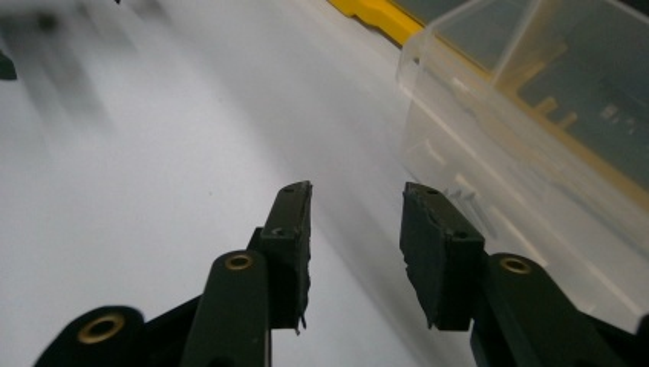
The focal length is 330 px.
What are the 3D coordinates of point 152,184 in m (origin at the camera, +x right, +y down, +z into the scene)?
(-0.108, 0.001, 0.209)

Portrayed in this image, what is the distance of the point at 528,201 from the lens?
194mm

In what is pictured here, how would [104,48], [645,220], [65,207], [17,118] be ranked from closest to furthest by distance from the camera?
[645,220] → [65,207] → [17,118] → [104,48]

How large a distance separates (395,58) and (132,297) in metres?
0.231

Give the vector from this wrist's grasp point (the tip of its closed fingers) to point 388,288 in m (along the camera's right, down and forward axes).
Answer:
(0.025, 0.049, 0.062)

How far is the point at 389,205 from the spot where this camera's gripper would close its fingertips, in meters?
0.089

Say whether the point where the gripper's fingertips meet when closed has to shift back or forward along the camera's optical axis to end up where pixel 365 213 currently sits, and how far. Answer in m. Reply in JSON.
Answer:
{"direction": "forward", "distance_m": 0.082}

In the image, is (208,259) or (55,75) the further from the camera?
(55,75)

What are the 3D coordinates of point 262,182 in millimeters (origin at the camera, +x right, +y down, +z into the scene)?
(-38, 0, 206)

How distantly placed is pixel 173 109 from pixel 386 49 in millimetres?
163

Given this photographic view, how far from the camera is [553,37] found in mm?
145

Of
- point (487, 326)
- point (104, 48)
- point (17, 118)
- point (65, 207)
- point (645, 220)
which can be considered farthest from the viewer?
point (104, 48)

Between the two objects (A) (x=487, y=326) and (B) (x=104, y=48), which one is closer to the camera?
(A) (x=487, y=326)

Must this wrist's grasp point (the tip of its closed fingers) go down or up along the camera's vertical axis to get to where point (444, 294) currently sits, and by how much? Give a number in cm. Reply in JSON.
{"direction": "down", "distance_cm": 1.8}

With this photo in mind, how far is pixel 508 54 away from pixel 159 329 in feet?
0.616

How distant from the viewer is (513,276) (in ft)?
0.210

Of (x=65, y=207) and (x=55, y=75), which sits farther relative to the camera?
(x=55, y=75)

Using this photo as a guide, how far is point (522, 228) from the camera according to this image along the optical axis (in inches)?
7.35

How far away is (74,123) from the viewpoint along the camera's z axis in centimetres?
23.3

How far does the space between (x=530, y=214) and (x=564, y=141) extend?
0.144ft

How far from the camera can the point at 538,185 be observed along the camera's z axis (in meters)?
0.197

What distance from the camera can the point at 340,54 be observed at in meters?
0.252

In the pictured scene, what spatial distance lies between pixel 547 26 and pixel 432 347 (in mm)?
156

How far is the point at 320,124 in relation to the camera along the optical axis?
0.734ft

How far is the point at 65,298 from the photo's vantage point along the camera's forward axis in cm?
17.9

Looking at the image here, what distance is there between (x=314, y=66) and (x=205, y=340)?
22.7 centimetres

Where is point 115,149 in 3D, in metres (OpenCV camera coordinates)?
(-0.140, -0.023, 0.222)
